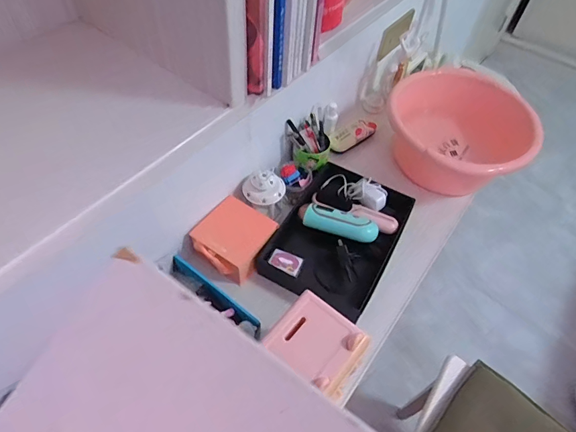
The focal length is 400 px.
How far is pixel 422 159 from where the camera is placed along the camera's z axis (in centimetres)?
85.0

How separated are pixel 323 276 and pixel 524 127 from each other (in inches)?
22.42

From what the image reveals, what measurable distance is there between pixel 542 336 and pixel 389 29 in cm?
127.8

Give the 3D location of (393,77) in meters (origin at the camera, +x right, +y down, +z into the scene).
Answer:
(0.277, -0.366, 1.042)

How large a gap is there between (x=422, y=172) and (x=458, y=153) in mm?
177

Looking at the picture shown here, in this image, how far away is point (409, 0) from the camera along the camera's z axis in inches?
43.95

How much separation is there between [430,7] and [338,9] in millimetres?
958

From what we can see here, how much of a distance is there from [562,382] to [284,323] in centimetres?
137.5

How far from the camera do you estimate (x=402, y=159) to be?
3.021ft

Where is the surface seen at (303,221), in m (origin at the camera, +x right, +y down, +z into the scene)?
(0.031, 0.011, 0.797)

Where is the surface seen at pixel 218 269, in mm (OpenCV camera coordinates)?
(-128, 98, 734)

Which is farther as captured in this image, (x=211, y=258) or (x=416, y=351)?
(x=416, y=351)

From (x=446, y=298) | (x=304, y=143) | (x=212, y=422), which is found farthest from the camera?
(x=446, y=298)

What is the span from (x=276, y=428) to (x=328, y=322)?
0.33 metres

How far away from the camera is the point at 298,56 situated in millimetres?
337

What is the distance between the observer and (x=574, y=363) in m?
1.45

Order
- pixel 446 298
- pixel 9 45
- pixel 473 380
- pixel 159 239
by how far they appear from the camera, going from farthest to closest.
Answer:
pixel 446 298, pixel 473 380, pixel 159 239, pixel 9 45

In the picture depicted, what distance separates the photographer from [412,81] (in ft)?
3.49

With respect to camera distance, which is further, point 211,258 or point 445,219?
point 445,219

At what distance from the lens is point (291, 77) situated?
0.34m

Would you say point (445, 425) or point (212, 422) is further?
point (445, 425)

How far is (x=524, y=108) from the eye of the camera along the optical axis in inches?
34.61

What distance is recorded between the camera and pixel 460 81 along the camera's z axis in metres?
0.98
